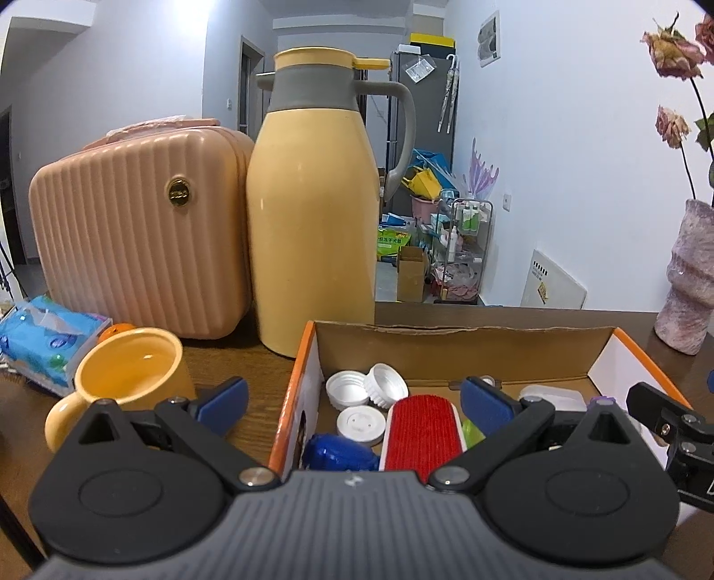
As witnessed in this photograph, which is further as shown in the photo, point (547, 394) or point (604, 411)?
point (547, 394)

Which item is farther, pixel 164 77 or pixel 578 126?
pixel 164 77

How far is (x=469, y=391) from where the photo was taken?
129mm

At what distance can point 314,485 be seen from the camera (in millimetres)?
57

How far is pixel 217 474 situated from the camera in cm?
6.0

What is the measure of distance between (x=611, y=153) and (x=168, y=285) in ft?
3.931

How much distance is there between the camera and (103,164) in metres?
0.251

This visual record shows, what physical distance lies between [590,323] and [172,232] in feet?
1.911

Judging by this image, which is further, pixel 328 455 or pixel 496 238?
pixel 496 238

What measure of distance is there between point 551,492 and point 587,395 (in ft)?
1.087

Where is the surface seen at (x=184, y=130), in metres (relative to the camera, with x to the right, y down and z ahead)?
(-0.163, -0.159, 0.258)

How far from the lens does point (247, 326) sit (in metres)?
0.405

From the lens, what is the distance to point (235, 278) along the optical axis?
33.1 cm

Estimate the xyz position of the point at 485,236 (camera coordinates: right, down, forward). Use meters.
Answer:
(0.763, -0.363, 1.841)

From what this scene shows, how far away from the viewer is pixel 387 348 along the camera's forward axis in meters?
0.296

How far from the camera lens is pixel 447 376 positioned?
309 mm

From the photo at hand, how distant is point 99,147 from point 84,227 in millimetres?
92

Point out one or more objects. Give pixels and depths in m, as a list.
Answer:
- yellow jug [313, 224]: 0.297 m
- pink suitcase [133, 230]: 0.287 m
